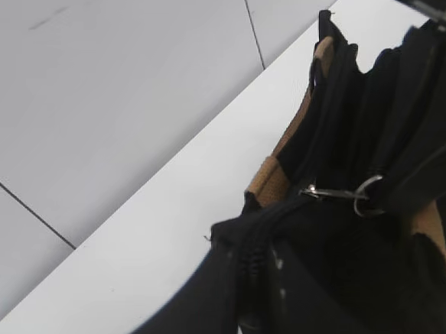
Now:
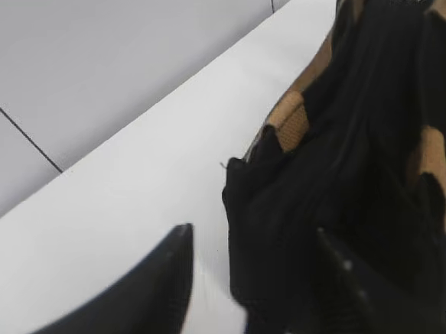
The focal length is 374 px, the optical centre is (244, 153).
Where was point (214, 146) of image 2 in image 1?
[219, 199]
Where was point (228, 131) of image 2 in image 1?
[229, 182]
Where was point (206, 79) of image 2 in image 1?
[201, 135]
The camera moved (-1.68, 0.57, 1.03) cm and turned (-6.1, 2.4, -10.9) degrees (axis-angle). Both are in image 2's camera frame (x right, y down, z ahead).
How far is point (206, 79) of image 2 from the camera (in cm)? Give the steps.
Same point in image 1: (201, 135)
Lens distortion: small
Corrected for the turn = (201, 135) rotated by (6.1, -2.4, 10.9) degrees = (193, 85)
Parallax in x = 193 - 206 = -13 px
Pixels from centre = 193 - 244 = -51 px
Depth = (focal length × move right - pixels from centre × move ahead) / parallax = (374 × (-1.68) - (-51) × 1.03) / (-13) = (-628.32 - (-52.53)) / (-13) = -575.79 / (-13) = 44.3 cm
